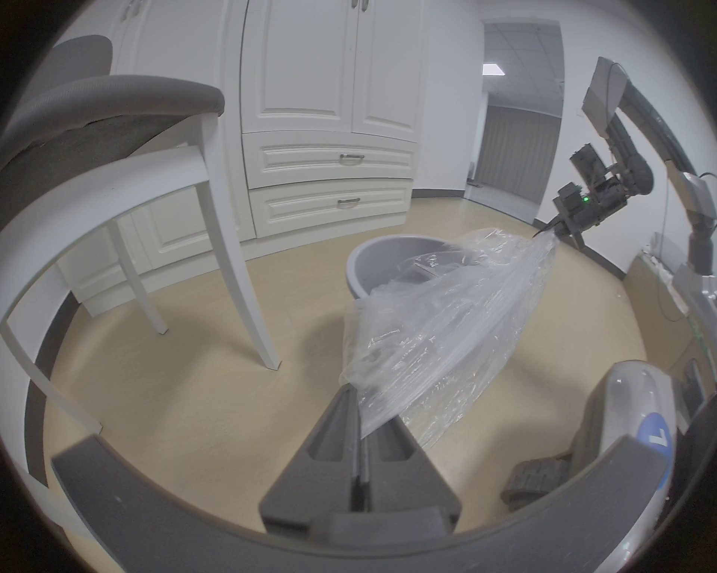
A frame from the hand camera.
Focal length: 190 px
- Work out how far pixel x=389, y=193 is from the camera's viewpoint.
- 34.9 inches.
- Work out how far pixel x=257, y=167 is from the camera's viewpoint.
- 20.6 inches.
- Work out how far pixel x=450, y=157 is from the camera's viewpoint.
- 67.1 inches.
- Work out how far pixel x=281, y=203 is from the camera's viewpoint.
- 25.3 inches.
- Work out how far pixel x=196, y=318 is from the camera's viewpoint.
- 17.4 inches.
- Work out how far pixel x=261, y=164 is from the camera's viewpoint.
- 20.6 inches.
